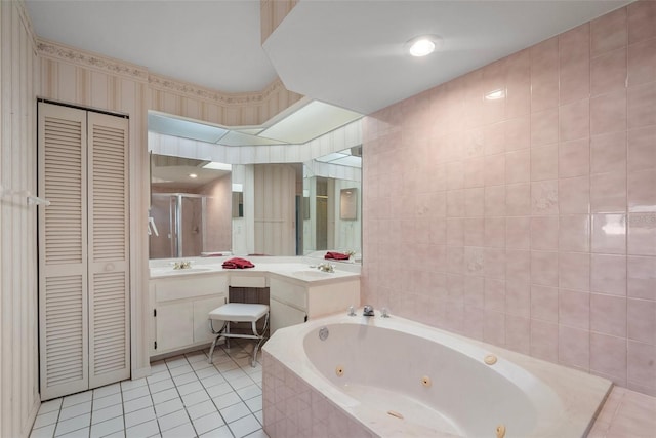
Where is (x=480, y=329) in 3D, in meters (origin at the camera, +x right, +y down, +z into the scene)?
(0.91, 0.66, 1.76)

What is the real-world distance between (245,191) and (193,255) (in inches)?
34.4

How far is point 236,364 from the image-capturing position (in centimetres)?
254

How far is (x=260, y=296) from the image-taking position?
315 centimetres

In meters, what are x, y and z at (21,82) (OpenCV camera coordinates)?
(-1.67, -0.74, 1.61)

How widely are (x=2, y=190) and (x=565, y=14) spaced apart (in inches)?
99.7

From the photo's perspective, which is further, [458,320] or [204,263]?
[204,263]

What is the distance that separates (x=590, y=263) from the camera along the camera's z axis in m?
1.35

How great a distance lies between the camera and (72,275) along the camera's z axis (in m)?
2.12

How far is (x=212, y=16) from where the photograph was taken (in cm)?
185

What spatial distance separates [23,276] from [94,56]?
1.62m

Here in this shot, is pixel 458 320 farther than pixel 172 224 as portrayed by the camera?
No

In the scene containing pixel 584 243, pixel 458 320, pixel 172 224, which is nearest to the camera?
pixel 584 243

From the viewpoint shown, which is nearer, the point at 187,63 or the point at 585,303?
the point at 585,303

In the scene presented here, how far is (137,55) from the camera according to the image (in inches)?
89.3

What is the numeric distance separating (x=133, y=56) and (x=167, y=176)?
3.49 ft

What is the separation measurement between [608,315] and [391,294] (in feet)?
4.08

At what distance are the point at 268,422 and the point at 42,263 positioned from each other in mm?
1837

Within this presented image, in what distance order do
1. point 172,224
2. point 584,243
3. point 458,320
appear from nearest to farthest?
1. point 584,243
2. point 458,320
3. point 172,224

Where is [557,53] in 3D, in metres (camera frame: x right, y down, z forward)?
(1.12, -0.80, 1.44)

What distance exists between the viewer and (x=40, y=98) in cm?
203

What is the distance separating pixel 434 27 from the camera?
4.57ft

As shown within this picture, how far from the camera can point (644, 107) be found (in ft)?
3.96
